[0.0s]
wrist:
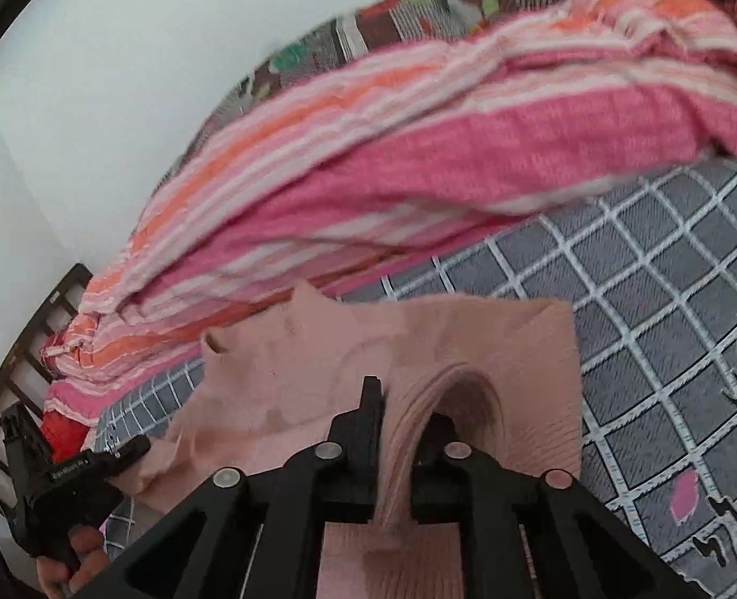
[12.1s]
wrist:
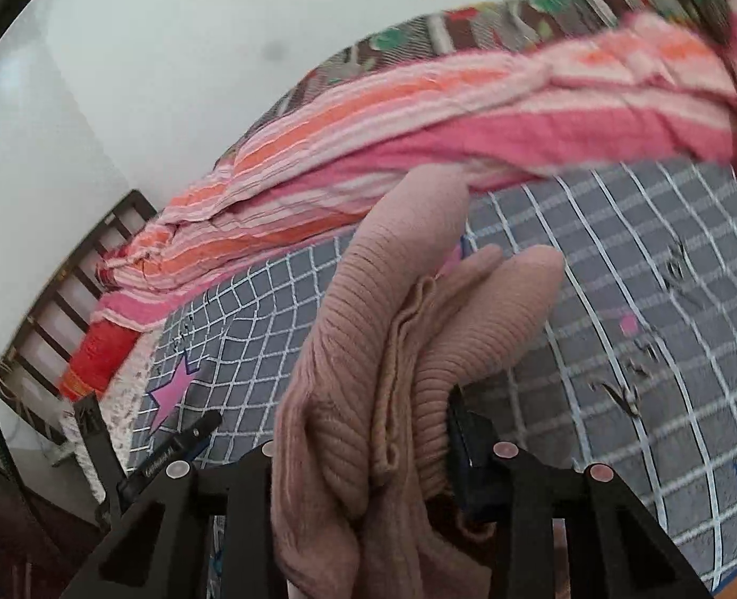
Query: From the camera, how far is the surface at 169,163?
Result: 94 centimeters
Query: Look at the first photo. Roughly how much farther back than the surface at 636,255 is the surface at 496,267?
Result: 6 centimeters
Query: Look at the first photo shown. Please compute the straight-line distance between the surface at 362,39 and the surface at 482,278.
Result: 31 centimeters
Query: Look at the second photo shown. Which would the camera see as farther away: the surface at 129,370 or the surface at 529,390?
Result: the surface at 129,370
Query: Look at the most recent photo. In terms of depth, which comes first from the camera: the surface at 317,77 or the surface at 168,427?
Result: the surface at 168,427
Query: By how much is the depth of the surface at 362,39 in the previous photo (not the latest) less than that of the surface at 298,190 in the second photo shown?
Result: 19 centimeters
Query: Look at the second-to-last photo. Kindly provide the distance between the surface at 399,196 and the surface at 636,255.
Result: 18 centimeters
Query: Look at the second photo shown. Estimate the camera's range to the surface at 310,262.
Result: 46 centimeters
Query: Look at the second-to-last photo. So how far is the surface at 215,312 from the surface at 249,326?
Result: 9 centimeters
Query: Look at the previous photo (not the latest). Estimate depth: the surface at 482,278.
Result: 21 centimeters
